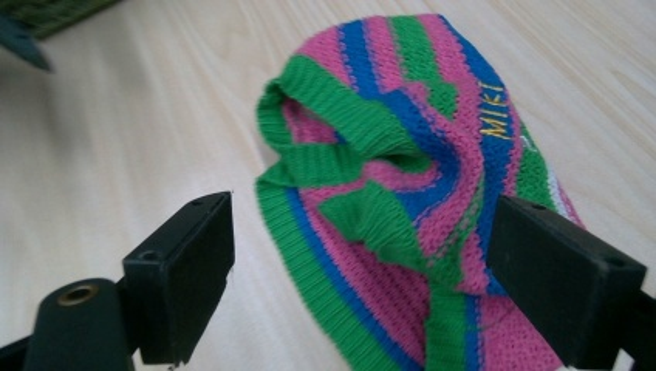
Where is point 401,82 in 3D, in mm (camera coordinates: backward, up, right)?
(-166, 51, 37)

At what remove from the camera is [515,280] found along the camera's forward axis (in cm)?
8.4

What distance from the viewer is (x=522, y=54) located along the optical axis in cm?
19.4

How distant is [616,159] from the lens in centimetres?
16.5

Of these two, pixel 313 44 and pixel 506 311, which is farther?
pixel 313 44

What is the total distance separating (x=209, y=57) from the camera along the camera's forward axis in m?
0.237

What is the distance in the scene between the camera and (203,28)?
0.248 meters

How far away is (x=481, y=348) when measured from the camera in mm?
136

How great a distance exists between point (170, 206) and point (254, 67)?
10.6 cm

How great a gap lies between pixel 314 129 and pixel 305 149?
0.013 meters

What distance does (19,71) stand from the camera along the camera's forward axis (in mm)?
269

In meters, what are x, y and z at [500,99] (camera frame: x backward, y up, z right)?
(-0.159, 0.041, 0.082)

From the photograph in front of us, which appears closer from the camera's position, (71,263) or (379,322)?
(379,322)

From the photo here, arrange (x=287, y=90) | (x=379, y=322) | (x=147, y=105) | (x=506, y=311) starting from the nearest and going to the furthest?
(x=506, y=311) → (x=379, y=322) → (x=287, y=90) → (x=147, y=105)

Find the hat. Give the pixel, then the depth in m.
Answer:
(410, 192), 0.152 m

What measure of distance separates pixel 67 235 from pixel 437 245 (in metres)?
0.219

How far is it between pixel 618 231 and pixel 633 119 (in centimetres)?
6.1

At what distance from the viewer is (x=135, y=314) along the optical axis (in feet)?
0.206
